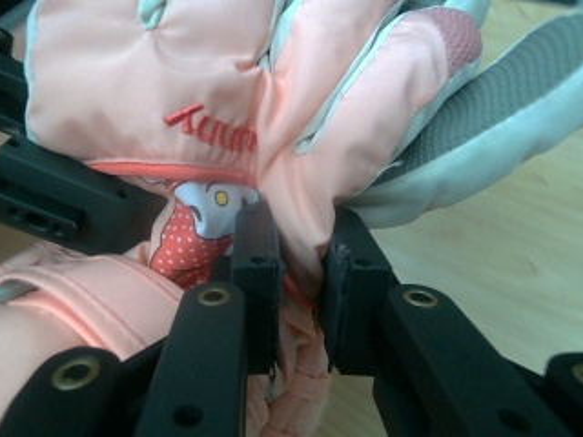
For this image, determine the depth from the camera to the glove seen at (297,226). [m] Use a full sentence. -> Measured from the camera, the glove seen at (297,226) is 0.091 m away.
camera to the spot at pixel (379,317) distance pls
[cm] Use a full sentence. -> The spot at pixel (379,317) is at a depth of 7.7 cm.
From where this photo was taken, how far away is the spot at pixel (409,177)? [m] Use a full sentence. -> The distance from the camera to the spot at pixel (409,177) is 0.093 m.
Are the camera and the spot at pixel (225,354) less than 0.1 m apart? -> yes
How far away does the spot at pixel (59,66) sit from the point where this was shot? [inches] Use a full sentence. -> The camera is separated from the spot at pixel (59,66) by 3.2 in.
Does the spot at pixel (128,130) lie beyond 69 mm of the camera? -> yes
